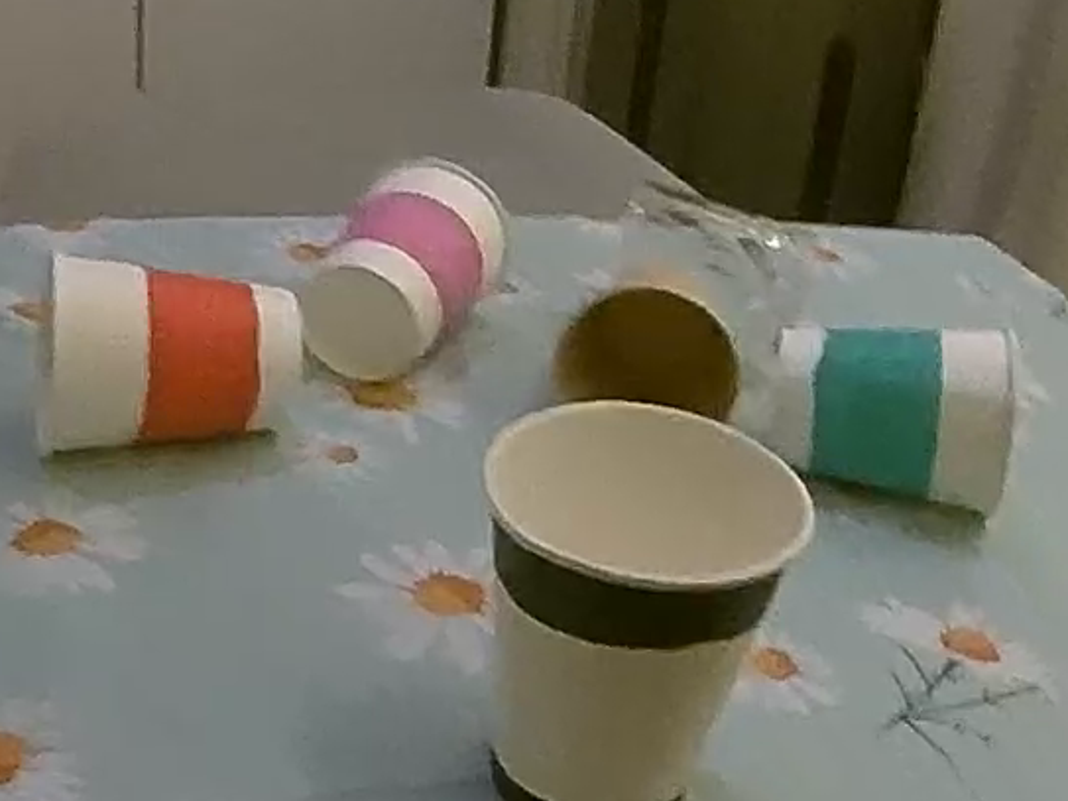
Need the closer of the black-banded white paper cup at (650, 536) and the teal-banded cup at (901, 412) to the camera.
black-banded white paper cup
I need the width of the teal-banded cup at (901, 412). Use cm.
6.0
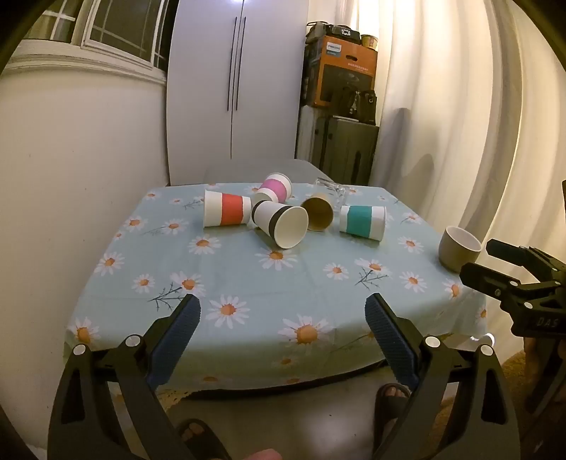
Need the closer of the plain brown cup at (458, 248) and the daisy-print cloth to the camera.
daisy-print cloth
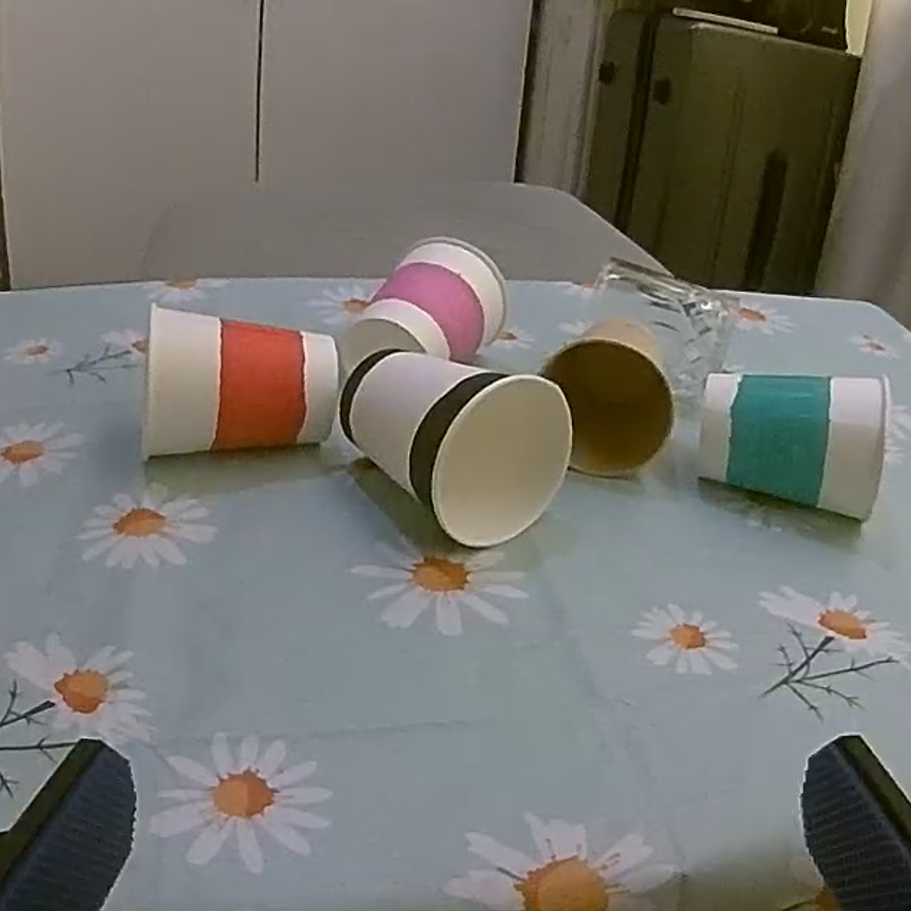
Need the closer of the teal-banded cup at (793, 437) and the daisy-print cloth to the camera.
daisy-print cloth
